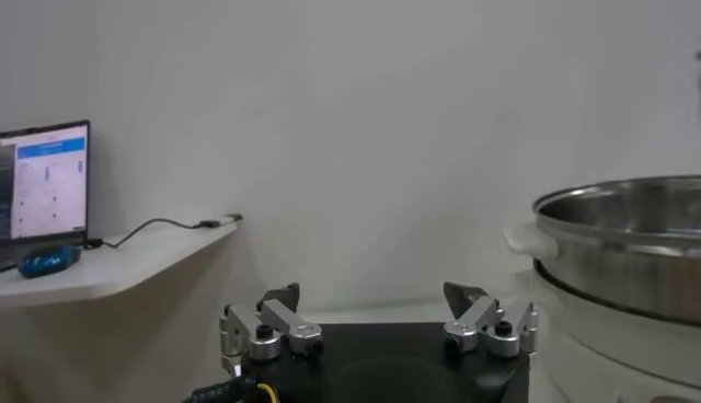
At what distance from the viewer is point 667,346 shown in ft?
0.95

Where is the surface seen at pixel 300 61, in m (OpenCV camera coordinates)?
(-0.101, -0.270, 0.677)

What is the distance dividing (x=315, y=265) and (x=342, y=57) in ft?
1.33

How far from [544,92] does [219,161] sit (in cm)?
62.7

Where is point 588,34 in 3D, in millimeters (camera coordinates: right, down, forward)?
(401, -291, 608)

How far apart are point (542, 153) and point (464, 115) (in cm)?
15.7

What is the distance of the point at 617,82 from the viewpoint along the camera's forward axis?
615 millimetres

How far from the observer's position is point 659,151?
623mm

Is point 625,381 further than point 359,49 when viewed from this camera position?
No

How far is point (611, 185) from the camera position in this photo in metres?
0.49

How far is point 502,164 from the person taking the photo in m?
0.66

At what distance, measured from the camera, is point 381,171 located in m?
0.69

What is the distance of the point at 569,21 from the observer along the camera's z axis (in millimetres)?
609

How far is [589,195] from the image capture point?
48.3cm

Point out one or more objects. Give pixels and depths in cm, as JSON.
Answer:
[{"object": "side desk", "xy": [121, 263], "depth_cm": 49.8}, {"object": "screen", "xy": [45, 181], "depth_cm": 72.4}, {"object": "steamer", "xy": [625, 248], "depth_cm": 29.7}]

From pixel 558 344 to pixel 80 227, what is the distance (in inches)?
32.57

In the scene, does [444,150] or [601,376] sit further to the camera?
[444,150]

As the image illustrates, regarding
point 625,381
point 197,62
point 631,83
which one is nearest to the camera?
point 625,381
